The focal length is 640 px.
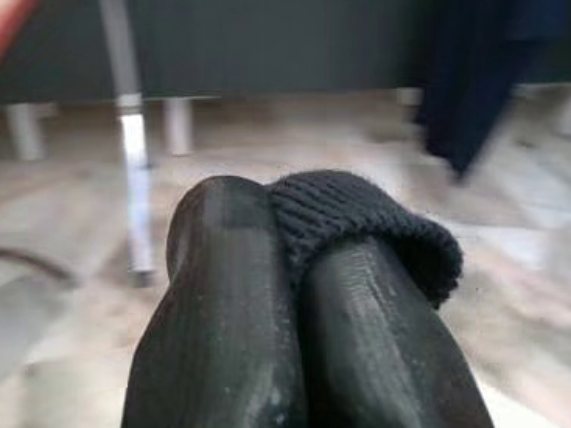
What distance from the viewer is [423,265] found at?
0.08 m

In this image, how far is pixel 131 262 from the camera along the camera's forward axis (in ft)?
4.21

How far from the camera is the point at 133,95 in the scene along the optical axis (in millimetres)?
1197

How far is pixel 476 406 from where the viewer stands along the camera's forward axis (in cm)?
7.0

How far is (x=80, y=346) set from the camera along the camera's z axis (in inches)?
43.52

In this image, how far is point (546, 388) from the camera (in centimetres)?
110.6

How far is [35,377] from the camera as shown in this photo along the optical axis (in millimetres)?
1044

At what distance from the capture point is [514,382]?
111.0cm

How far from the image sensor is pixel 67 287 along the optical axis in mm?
1215
